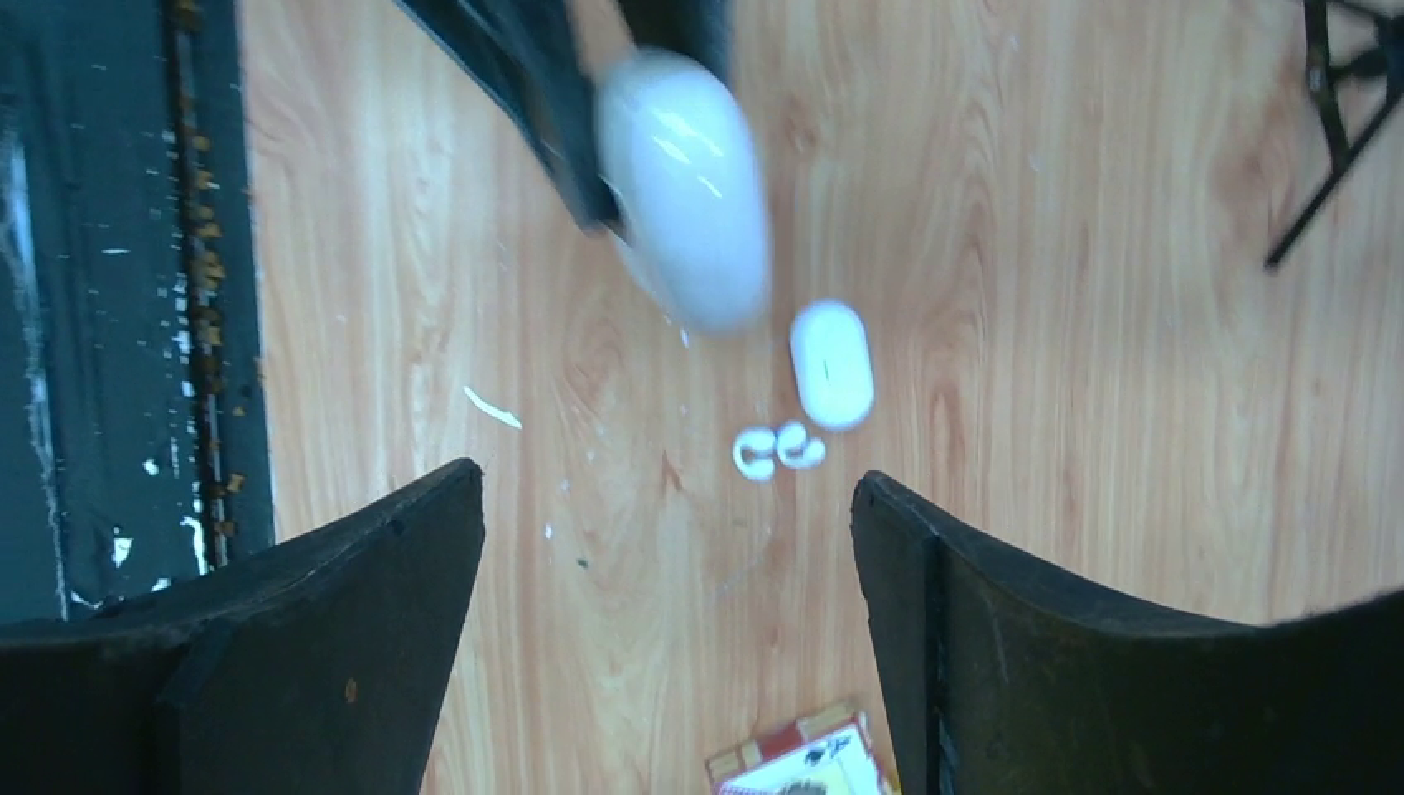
If you measured the smooth white oval charging case @ 679,169 with a tape, what would you get along its longest side (metres)? A rough figure will do. Around 0.05 m.
gripper aperture needed for the smooth white oval charging case @ 679,169 (metres)? A rough figure will do. Around 0.03 m.
How far does the camera sit from the smooth white oval charging case @ 679,169 (metres)? A rough figure will do. Around 0.12 m.
